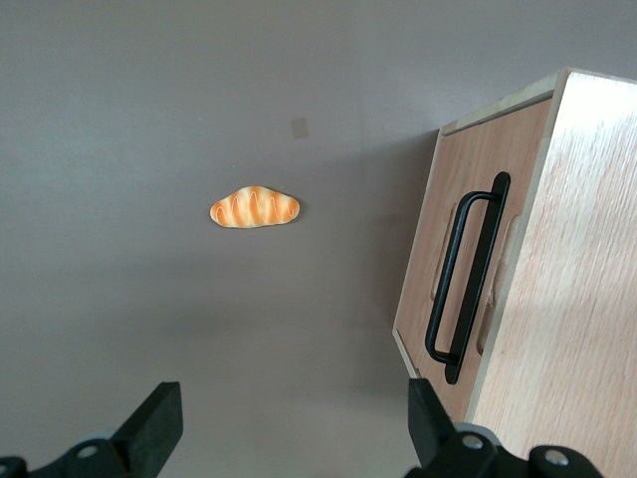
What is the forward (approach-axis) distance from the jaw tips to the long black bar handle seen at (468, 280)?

212 millimeters

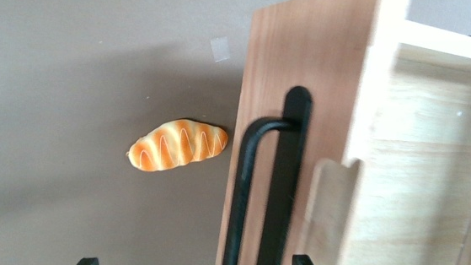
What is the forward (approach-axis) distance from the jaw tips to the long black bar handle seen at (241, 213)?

47 millimeters

